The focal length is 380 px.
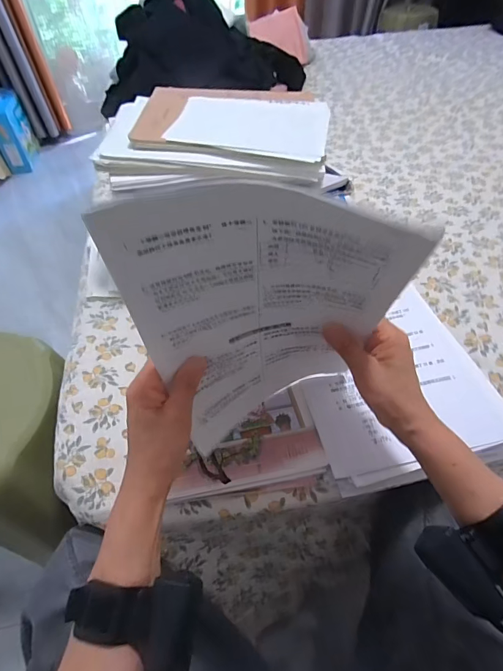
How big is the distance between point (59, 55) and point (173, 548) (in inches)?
106.10

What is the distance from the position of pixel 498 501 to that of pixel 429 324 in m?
0.28

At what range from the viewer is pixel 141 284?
0.27m

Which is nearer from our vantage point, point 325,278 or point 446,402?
point 325,278

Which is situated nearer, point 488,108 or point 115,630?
point 115,630

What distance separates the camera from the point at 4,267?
1.62 metres

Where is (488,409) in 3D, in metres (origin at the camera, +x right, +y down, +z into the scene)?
(0.274, 0.085, 0.443)

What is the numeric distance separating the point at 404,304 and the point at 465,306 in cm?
10.5

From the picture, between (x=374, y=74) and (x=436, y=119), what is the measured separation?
362mm

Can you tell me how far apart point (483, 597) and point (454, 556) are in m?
0.03

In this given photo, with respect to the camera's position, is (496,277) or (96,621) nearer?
(96,621)

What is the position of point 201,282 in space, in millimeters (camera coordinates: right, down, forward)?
(-38, -41, 293)

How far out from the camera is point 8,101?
1.93 metres

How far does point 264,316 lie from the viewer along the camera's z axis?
0.35 meters

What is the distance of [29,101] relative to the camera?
201.9 centimetres

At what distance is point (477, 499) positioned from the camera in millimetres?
305

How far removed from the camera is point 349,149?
945 millimetres

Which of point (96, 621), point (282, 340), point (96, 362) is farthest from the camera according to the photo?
point (96, 362)

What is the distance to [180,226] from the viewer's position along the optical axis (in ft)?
0.81

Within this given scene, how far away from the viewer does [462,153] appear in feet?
2.98

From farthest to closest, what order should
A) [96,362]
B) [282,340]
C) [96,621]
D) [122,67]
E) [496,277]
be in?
[122,67] → [496,277] → [96,362] → [282,340] → [96,621]

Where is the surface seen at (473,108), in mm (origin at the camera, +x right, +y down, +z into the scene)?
(622, -637, 1073)

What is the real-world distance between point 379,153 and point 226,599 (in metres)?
0.96
